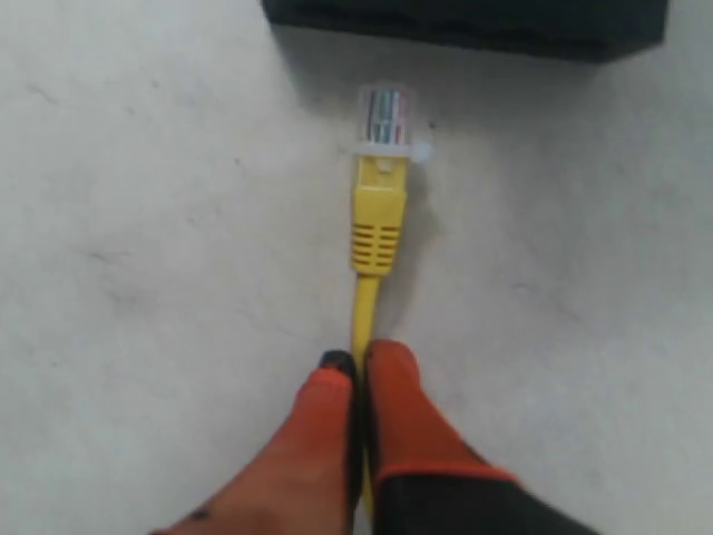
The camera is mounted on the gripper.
Operator: How far away from the viewer does the spot at pixel column 81, row 314 sit (centimeters)?
Robot: about 13.4 cm
Operator: Please determine how far apart the spot at pixel column 528, row 476 and the spot at pixel column 322, row 233 are. In centimeters, please.
Robot: about 8.6 cm
Operator: Check which of the spot at pixel column 322, row 233 and the spot at pixel column 479, row 461 is farther from the camera.
Robot: the spot at pixel column 322, row 233
Operator: What is the depth value of the spot at pixel column 631, row 484 (centimeters)?
Robot: about 15.1 cm
